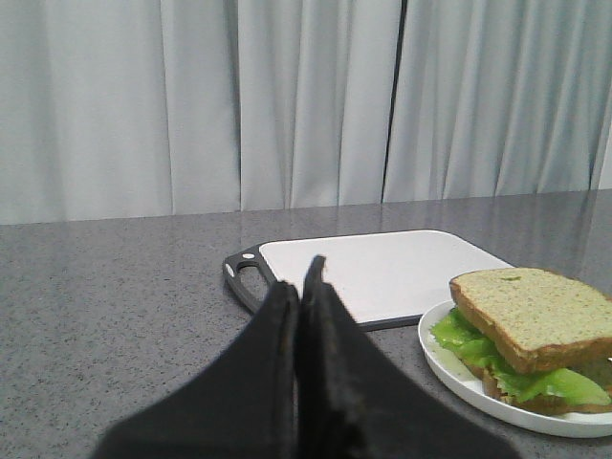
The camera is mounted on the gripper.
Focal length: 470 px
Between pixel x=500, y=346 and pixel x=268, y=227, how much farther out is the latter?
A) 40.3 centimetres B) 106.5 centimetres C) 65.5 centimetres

A

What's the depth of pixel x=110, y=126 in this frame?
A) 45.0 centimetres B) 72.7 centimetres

B

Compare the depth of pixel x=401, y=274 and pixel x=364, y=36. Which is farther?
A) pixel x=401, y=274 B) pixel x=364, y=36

B

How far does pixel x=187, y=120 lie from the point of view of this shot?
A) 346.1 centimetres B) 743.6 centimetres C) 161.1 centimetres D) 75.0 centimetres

D

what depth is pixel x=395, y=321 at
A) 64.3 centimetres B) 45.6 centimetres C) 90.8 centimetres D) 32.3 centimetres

B

